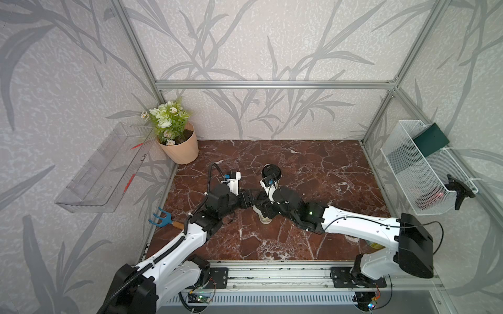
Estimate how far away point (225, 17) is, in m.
0.765
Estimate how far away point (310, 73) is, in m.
0.943
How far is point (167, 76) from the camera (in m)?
0.942
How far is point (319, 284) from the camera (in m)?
0.743
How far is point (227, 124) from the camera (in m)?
1.182
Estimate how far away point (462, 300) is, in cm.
66.8
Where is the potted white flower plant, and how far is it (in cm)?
(177, 135), 105.7 cm
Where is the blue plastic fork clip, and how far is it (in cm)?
(167, 220), 90.2 cm
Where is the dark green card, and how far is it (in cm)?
(431, 139), 73.9 cm
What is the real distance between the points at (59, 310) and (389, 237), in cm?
89.6
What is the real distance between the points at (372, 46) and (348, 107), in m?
0.321
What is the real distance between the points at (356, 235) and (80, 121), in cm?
87.2
